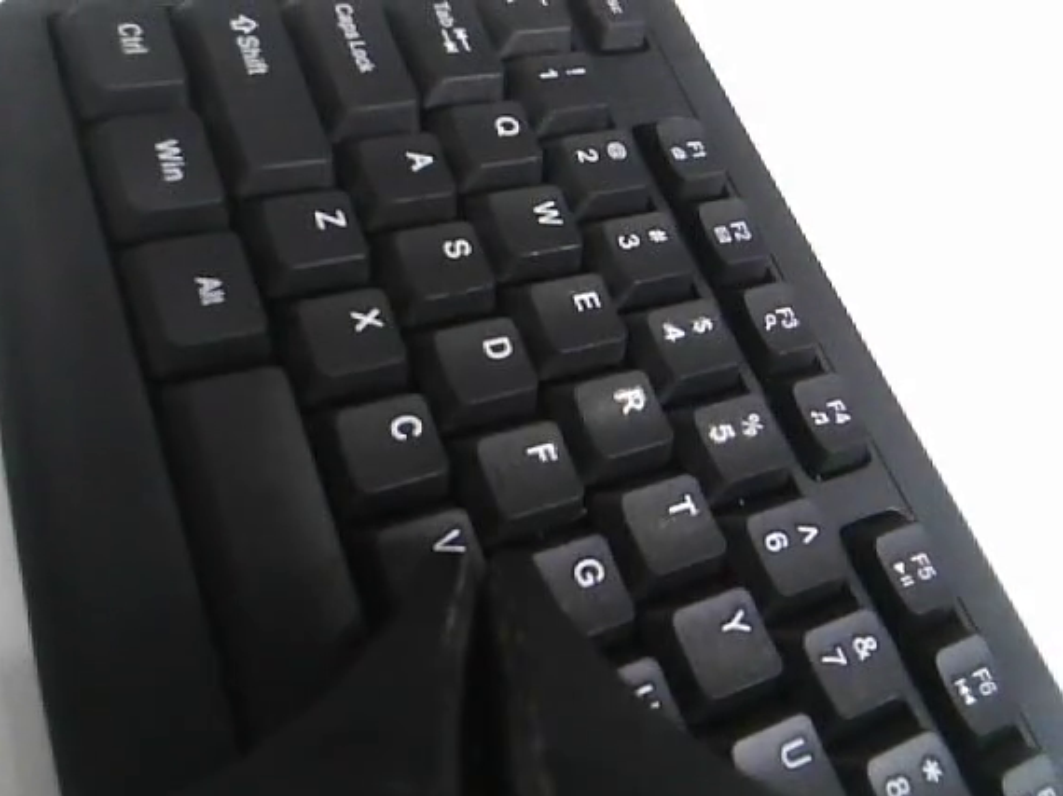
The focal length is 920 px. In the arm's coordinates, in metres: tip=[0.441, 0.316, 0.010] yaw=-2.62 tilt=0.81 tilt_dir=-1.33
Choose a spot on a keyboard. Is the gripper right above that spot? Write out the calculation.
Keyboard: pixel (366, 288)
Spot straight below the gripper: (468, 672)
Gap right in the picture ≈ -0.016 m
Gap up in the picture ≈ 0.059 m
Picture right, in the arm's axes = (cos(yaw), sin(yaw)) = (cos(-2.62), sin(-2.62)) = (-0.867, -0.498)
Picture up, in the arm's axes = (-sin(yaw), cos(yaw)) = (0.498, -0.867)
Move = gap right * picture right + gap up * picture up = -0.016 * (-0.867, -0.498) + 0.059 * (0.498, -0.867) = (0.043, -0.043) m
Goal = tip + move = (0.441, 0.316) + (0.043, -0.043) = (0.484, 0.273) m
Length of the move = sqrt(0.043^2 + (-0.043)^2) = 0.061 m
Lined up (within 0.02 m)? 0.061 >= 0.02, so no
